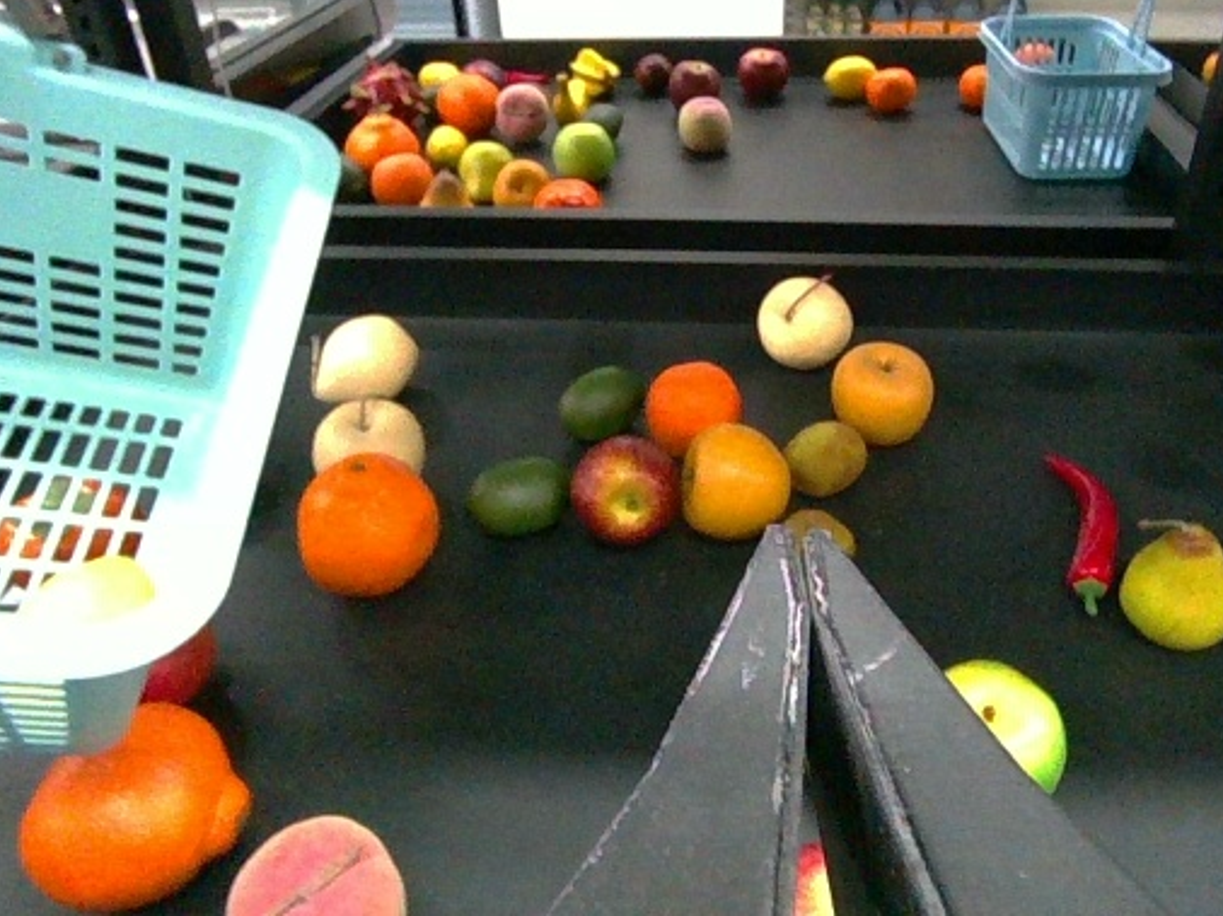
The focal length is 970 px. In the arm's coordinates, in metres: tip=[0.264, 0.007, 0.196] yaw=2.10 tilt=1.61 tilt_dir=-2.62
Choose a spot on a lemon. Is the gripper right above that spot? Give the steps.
Lemon: at (85, 590)
Spot straight below the gripper: below the picture
Gap right in the picture ≈ -0.299 m
Gap up in the picture ≈ 0.250 m
Picture right, in the arm's axes = (cos(yaw), sin(yaw)) = (cos(2.10), sin(2.10)) = (-0.505, 0.863)
Picture up, in the arm's axes = (-sin(yaw), cos(yaw)) = (-0.863, -0.505)
Move = gap right × picture right + gap up × picture up = -0.299 × (-0.505, 0.863) + 0.250 × (-0.863, -0.505) = (-0.065, -0.384) m
Target = tip + move = (0.264, 0.007) + (-0.065, -0.384) = (0.199, -0.377) m
Distance to move = √((-0.065)² + (-0.384)²) = 0.389 m
Lined up (within 0.02 m)? 0.389 ≥ 0.02, so no
